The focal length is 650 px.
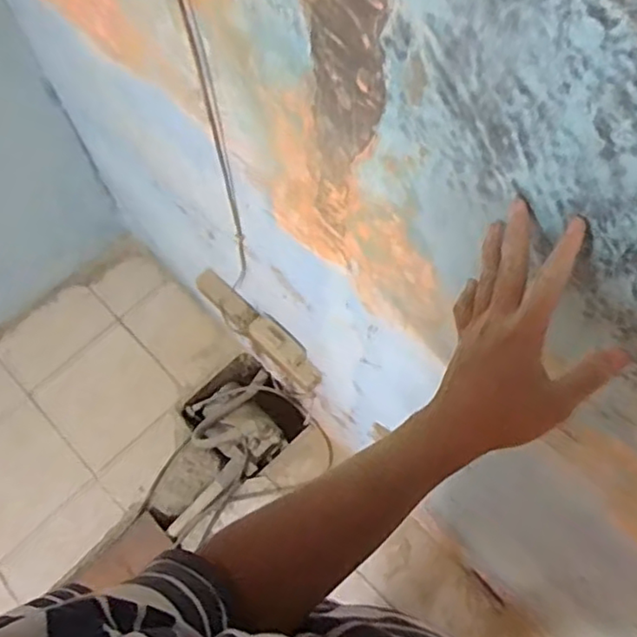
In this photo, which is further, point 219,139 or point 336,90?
point 219,139

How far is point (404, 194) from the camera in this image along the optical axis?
61.1 centimetres

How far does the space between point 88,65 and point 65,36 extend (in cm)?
7.6

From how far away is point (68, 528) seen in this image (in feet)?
5.154

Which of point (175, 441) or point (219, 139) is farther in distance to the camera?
point (175, 441)

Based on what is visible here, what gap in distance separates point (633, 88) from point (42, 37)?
1322 millimetres

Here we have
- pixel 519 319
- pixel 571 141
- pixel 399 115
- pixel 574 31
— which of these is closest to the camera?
pixel 574 31

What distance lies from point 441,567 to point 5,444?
1.140 m

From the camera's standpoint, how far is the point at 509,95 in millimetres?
422

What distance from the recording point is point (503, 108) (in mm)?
434

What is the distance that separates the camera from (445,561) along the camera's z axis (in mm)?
1537

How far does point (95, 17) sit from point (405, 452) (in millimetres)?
873

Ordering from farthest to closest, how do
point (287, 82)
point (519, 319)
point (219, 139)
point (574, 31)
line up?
point (219, 139), point (287, 82), point (519, 319), point (574, 31)

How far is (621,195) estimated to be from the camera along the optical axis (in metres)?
0.411

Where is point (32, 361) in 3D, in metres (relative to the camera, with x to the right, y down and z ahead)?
(-0.784, 0.118, 1.781)

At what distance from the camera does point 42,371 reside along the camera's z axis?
1.761 m

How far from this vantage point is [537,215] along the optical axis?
484mm

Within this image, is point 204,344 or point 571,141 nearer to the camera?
point 571,141

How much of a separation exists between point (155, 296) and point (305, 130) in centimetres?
128.9

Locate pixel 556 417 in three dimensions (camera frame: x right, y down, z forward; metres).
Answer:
(0.164, 0.068, 0.447)

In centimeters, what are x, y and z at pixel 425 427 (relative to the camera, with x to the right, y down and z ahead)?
(7.8, 7.9, 47.2)

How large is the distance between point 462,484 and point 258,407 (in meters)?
0.647

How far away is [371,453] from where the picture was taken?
1.582 ft
